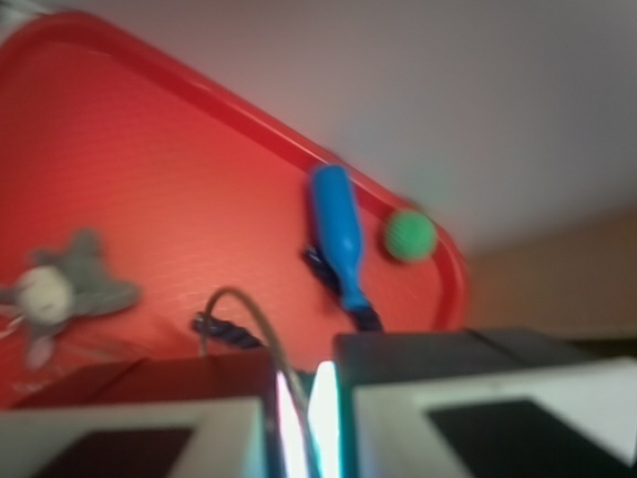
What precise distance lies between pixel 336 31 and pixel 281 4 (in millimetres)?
36

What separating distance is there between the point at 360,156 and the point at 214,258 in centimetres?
14.2

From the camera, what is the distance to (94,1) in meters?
0.245

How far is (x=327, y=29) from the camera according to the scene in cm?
22.3

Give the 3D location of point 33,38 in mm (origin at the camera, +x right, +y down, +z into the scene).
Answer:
(-202, -143, 236)

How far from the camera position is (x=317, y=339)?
10.65 inches

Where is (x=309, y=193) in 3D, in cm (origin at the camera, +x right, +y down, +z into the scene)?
(-0.7, -3.5, 28.6)

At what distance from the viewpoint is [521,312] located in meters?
0.265

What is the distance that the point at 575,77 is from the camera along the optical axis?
0.198 meters

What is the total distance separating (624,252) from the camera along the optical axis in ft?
0.714

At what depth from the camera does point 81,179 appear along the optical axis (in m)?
0.234

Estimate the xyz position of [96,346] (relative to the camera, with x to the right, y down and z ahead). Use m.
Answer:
(-0.137, 0.066, 0.214)

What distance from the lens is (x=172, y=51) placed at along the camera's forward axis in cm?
26.7

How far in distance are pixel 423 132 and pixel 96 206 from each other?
0.230 metres

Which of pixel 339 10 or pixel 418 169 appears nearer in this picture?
pixel 339 10

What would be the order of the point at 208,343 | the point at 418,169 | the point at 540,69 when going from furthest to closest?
the point at 418,169, the point at 208,343, the point at 540,69

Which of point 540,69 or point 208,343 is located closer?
point 540,69

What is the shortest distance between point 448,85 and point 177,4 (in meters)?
0.185

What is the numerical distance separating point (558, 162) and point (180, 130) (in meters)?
0.270

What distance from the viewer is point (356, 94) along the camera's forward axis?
256 millimetres

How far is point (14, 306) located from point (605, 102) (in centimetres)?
36.8

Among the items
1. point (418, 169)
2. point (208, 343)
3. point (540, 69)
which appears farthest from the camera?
point (418, 169)

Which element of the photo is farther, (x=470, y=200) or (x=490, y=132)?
(x=470, y=200)
